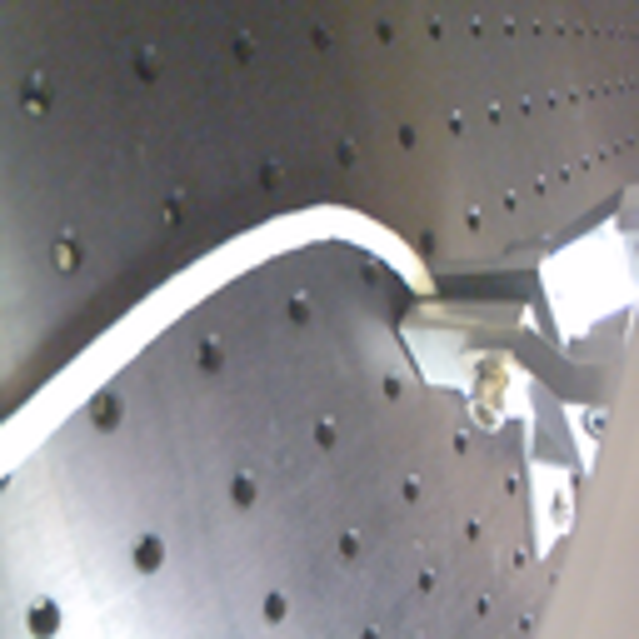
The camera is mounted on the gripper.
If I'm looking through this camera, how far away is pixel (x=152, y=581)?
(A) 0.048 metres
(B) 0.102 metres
B
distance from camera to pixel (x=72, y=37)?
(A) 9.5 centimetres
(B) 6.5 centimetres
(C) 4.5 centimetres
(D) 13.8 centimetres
A
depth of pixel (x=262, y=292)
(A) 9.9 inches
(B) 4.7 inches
B
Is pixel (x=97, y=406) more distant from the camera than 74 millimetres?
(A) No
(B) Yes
B
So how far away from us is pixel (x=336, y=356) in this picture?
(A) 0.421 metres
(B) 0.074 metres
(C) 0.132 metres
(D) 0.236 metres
C
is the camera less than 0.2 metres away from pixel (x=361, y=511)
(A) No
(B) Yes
B
